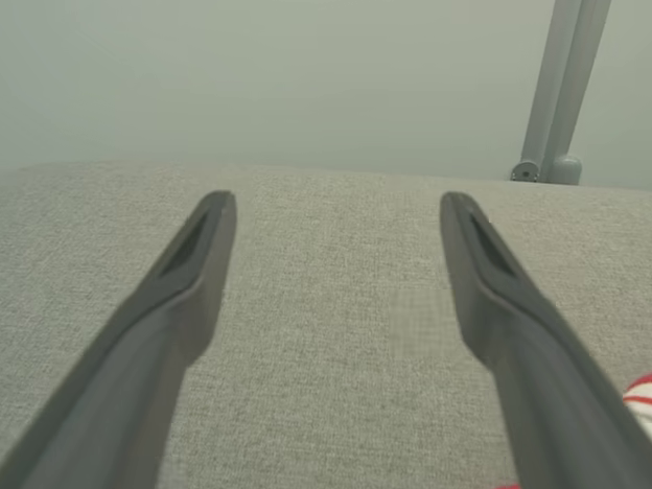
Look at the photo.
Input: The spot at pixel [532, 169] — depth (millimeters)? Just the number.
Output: 700
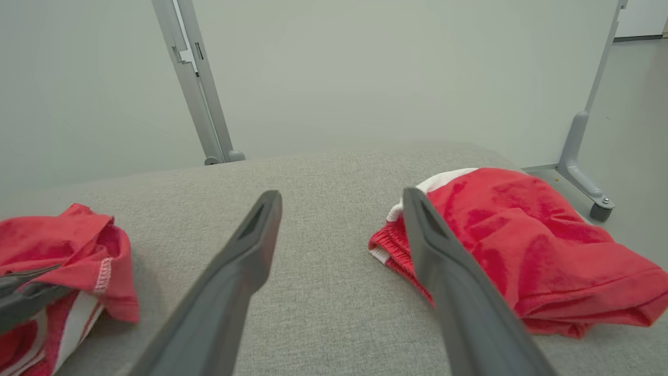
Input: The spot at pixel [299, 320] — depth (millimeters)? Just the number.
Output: 228
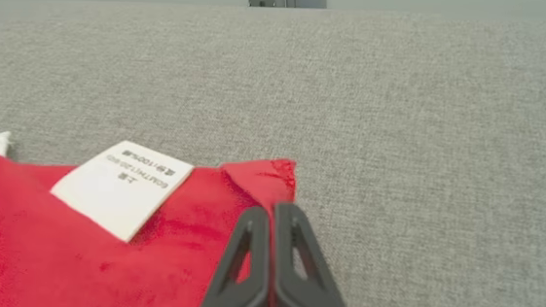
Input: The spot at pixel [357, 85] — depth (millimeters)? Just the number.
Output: 230
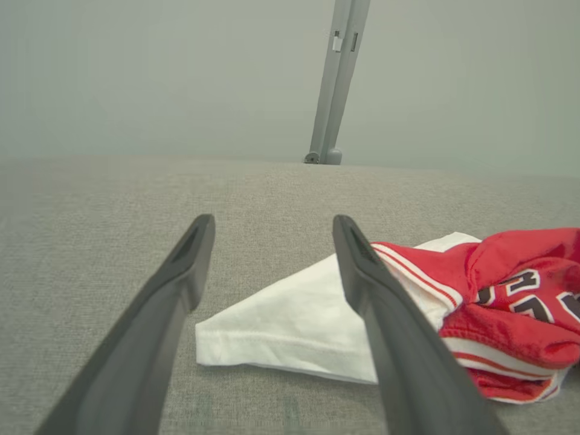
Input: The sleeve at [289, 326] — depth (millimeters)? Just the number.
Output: 167
